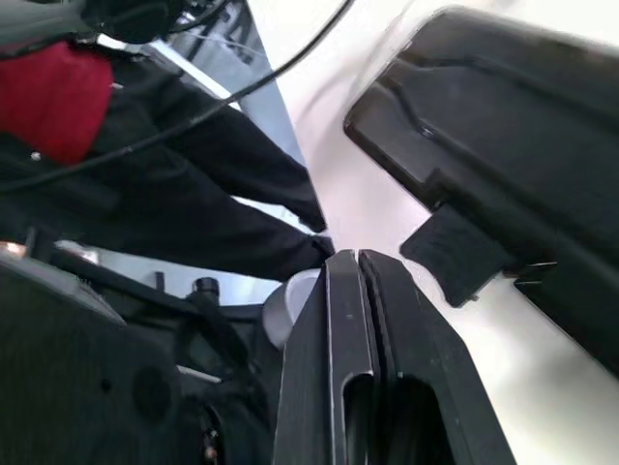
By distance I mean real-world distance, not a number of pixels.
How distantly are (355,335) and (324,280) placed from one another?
1.7 centimetres

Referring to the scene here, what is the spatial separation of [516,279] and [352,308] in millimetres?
77

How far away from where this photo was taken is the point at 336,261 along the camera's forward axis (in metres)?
0.08

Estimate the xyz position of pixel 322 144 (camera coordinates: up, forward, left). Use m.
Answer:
(0.052, 0.231, -0.010)

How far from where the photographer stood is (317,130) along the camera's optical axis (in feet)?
0.79

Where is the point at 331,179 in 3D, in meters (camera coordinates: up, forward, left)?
(0.029, 0.213, -0.014)

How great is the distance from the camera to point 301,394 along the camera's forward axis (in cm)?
5.7

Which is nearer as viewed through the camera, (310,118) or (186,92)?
(310,118)

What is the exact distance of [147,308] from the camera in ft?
1.72

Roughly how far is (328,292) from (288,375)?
18 mm

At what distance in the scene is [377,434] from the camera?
62mm

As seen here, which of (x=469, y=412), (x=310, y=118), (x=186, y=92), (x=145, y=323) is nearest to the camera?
(x=469, y=412)

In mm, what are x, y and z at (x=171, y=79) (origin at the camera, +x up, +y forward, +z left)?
(268, 673, 237)

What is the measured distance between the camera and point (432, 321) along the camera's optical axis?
0.07 m

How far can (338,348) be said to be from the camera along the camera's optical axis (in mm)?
62

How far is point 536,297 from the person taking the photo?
117 millimetres

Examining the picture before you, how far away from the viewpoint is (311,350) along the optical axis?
0.06m

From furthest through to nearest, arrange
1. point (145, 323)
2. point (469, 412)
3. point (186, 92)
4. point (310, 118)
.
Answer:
point (186, 92)
point (145, 323)
point (310, 118)
point (469, 412)

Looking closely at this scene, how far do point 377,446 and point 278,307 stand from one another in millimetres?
318

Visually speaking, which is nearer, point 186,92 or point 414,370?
point 414,370

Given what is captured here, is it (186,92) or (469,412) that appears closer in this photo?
(469,412)
